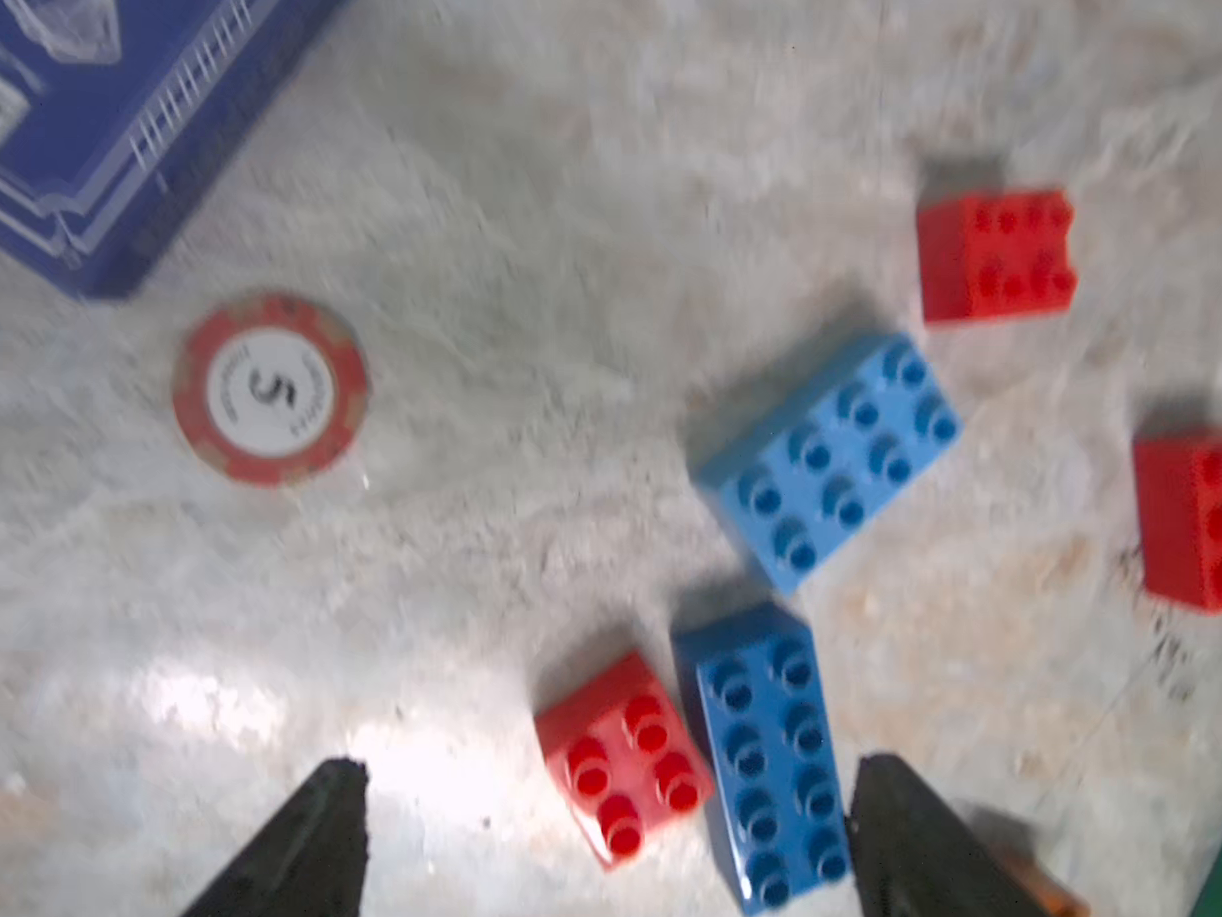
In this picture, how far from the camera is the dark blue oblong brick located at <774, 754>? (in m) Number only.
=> 0.169
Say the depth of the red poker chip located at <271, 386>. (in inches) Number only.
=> 6.0
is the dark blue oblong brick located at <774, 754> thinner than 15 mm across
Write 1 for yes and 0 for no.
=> 0
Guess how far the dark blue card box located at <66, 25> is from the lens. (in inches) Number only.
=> 4.9
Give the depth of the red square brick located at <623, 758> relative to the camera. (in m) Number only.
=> 0.157
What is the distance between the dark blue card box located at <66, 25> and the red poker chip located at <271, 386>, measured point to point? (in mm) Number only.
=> 72
